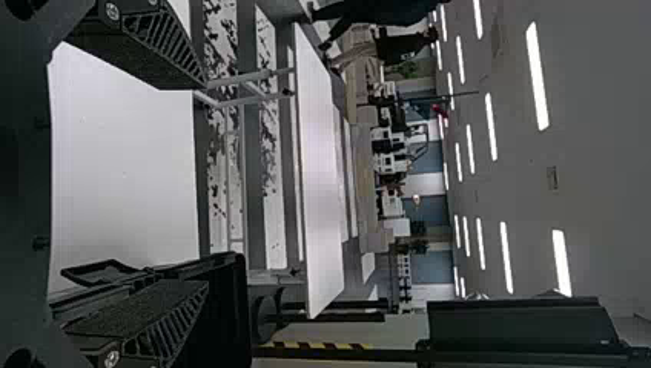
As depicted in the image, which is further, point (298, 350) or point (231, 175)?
point (231, 175)

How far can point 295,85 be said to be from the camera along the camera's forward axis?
1.321 metres

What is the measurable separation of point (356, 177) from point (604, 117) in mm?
4570

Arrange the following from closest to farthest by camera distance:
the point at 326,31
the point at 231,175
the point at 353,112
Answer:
the point at 231,175 → the point at 326,31 → the point at 353,112

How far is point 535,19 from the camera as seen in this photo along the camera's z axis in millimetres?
3906

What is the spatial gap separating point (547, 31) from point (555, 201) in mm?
1880

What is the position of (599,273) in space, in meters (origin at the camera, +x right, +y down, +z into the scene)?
(2.392, 0.814, 2.942)

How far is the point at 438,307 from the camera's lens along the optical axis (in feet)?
5.004

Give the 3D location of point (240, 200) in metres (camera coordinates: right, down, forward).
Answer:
(-0.613, 0.119, 2.264)

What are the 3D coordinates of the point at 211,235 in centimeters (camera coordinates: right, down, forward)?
(-68.2, 30.2, 189.8)

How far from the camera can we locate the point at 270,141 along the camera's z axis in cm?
283.5

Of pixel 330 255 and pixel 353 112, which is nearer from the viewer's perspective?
pixel 330 255

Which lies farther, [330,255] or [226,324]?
[330,255]

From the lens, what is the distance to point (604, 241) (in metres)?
2.837

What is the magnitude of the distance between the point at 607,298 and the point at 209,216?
3.306 metres

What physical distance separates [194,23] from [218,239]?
4.153 feet

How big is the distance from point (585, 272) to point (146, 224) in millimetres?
3879

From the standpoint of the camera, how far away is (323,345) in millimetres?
2281

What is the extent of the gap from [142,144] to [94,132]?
79 millimetres

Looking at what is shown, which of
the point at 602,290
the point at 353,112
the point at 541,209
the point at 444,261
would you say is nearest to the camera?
the point at 602,290

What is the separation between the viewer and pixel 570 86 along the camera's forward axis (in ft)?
10.557

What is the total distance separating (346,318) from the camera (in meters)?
2.170

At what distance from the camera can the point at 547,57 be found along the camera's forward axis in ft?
11.945
